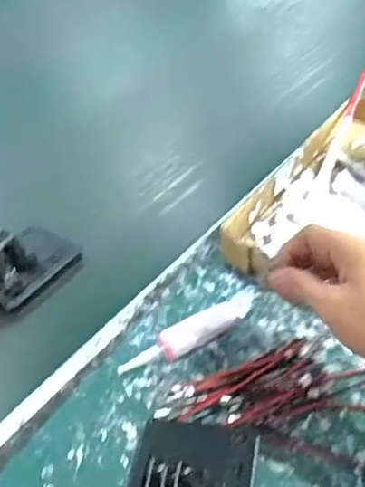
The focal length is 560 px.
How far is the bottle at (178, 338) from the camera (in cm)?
48.2
